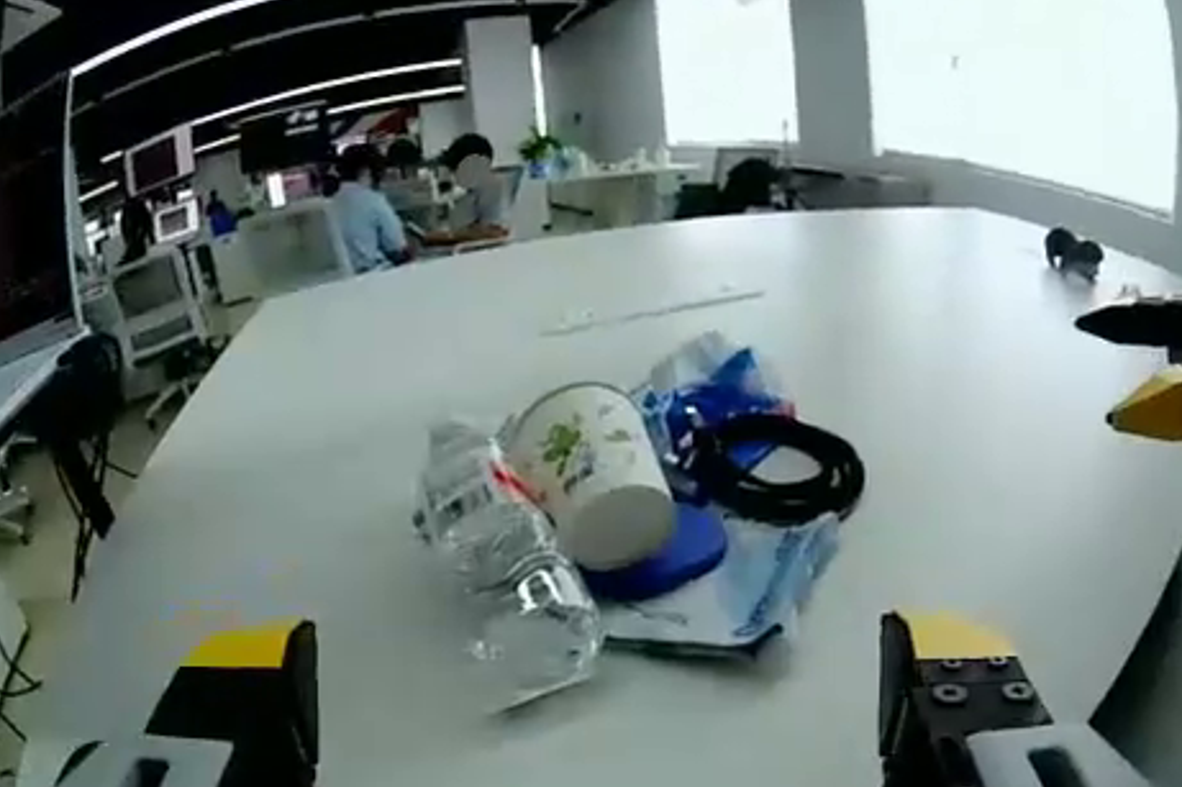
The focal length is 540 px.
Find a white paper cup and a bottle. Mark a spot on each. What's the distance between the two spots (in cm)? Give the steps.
White paper cup: pixel (583, 449), depth ≈ 25.0 cm
Bottle: pixel (537, 624), depth ≈ 20.6 cm
Offset in the image plane ≈ 7.0 cm
Depth offset = 25.0 − 20.6 = 4.4 cm
Total distance = √(offset in the image plane² + depth offset²) = √(7.0² + 4.4²) = 8.3 cm
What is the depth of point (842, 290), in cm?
66.6
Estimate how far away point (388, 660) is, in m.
0.22
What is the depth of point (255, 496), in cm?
35.3
